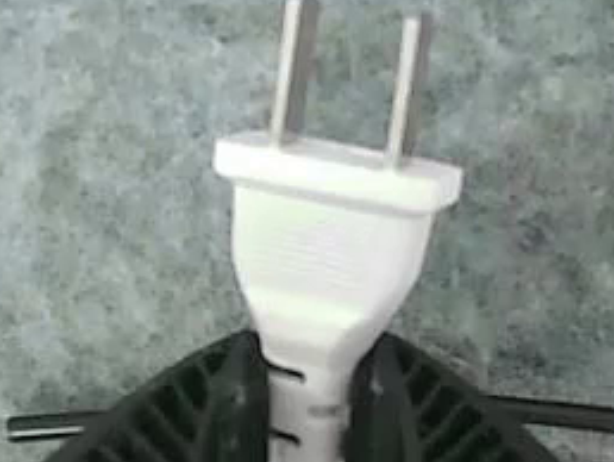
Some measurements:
Question: Hey, which is nearer the camera, the surface at (x=481, y=308) or the two-prong plug at (x=329, y=222)? Tell me briefly.
Answer: The closer one is the two-prong plug at (x=329, y=222).

Question: Can you tell me which is farther away, the surface at (x=15, y=406) or the surface at (x=296, y=220)? Tell me briefly.
Answer: That would be the surface at (x=15, y=406).

Question: Which is closest to the camera between the surface at (x=403, y=329) and the surface at (x=348, y=165)? Tell me briefly.
Answer: The surface at (x=348, y=165), by the look of it.

Question: How far into the scene is the surface at (x=284, y=398), counting from the camera? A rough figure will do. Tell me briefly.
Answer: It's about 5 in away.

Question: Estimate the camera's range to the surface at (x=201, y=48). A rough figure will do. Tell me briefly.
Answer: Roughly 5 in from the viewpoint.

Question: What's the as-the-crow-flies distance from the two-prong plug at (x=329, y=222) to the surface at (x=284, y=398)? A rough figure will do. Tell me briefly.
Answer: I'd say 1 in.

